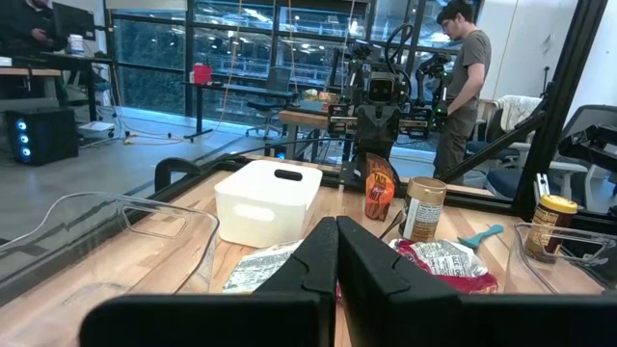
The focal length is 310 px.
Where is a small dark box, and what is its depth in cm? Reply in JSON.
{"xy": [41, 128], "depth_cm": 285.4}
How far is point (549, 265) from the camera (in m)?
0.51
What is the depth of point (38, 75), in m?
3.00
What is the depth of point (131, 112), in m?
4.74
